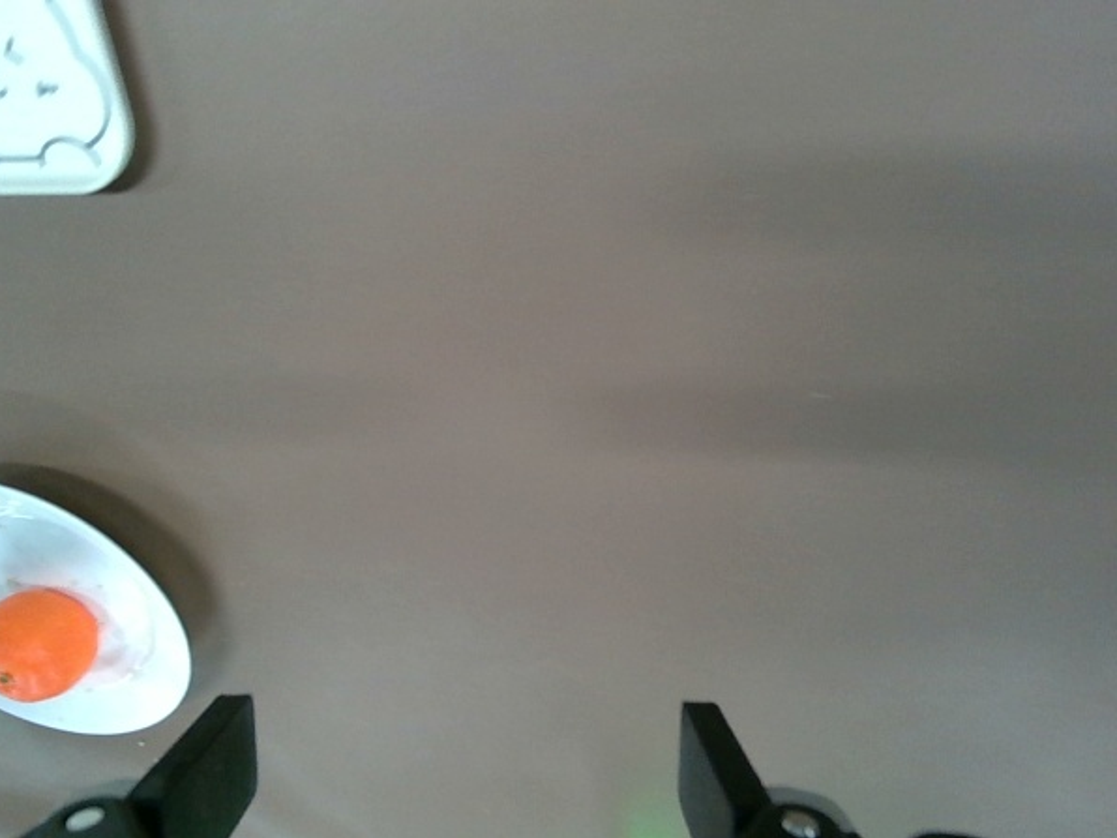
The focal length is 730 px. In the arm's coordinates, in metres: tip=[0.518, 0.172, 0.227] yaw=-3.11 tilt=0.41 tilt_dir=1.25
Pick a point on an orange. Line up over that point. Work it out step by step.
Orange: at (34, 645)
Going straight down, the gripper lands at: (562, 353)
Offset right in the picture ≈ -0.324 m
Offset up in the picture ≈ -0.189 m
Picture right, in the arm's axes = (cos(yaw), sin(yaw)) = (cos(-3.11), sin(-3.11)) = (-1.000, -0.032)
Picture up, in the arm's axes = (-sin(yaw), cos(yaw)) = (0.032, -1.000)
Move = offset right · picture right + offset up · picture up = -0.324 · (-1.000, -0.032) + (-0.189) · (0.032, -1.000) = (0.318, 0.199) m
Target = tip + move = (0.518, 0.172) + (0.318, 0.199) = (0.836, 0.371) m
Length of the move = √(0.318² + 0.199²) = 0.375 m
Already lined up (within 0.02 m)? 0.375 ≥ 0.02, so no
